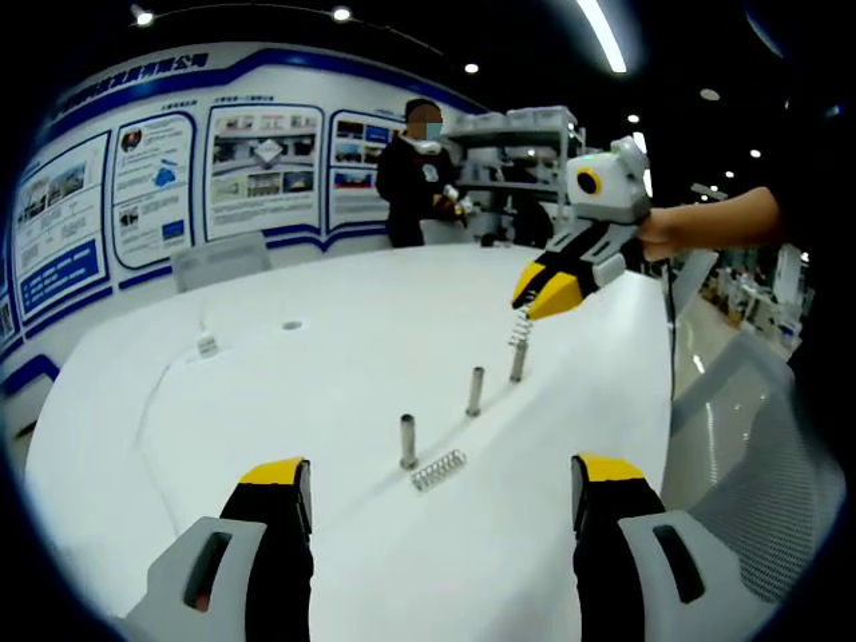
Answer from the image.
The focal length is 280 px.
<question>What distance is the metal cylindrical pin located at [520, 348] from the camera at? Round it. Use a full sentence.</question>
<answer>Measured from the camera, the metal cylindrical pin located at [520, 348] is 0.34 m away.</answer>
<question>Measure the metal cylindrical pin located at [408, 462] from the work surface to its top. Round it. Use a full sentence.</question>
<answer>As it sits, the metal cylindrical pin located at [408, 462] is 0.06 m tall.</answer>
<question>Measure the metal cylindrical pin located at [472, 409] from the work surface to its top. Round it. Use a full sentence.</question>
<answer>As it sits, the metal cylindrical pin located at [472, 409] is 0.06 m tall.</answer>
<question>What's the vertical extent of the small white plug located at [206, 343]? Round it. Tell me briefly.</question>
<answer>The small white plug located at [206, 343] stands 0.04 m high.</answer>
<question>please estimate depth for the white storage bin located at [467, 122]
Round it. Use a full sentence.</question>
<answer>The white storage bin located at [467, 122] sits 2.38 m from the camera.</answer>
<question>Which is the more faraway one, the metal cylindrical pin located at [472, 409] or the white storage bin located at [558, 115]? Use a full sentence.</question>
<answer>Of the pair the metal cylindrical pin located at [472, 409] and the white storage bin located at [558, 115], the one farther out is the white storage bin.</answer>
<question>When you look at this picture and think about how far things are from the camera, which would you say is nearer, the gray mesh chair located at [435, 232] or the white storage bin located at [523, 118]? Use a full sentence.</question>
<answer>Of the gray mesh chair located at [435, 232] and the white storage bin located at [523, 118], the camera is closer to the gray mesh chair.</answer>
